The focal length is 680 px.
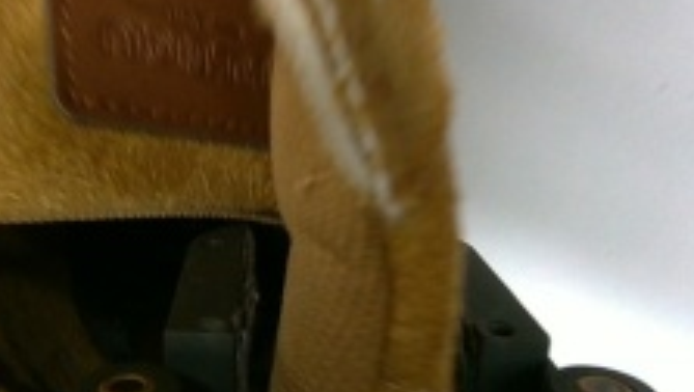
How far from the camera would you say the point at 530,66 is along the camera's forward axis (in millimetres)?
201

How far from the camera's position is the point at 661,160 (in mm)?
208

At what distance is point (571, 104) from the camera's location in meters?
0.204

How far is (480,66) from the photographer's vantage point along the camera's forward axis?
201 mm

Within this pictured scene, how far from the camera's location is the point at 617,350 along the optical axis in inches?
8.80

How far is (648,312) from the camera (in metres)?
0.220

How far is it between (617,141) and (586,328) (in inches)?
2.34

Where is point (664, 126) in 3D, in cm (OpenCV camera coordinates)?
(8.9, -1.9, 20.5)

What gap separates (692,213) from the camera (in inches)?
8.34

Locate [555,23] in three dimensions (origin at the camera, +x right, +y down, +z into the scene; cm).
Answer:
(5.6, -4.7, 19.8)

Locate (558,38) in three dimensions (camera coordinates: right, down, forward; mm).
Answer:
(58, -43, 199)

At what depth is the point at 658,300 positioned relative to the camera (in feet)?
0.718

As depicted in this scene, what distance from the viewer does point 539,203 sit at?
21.1cm
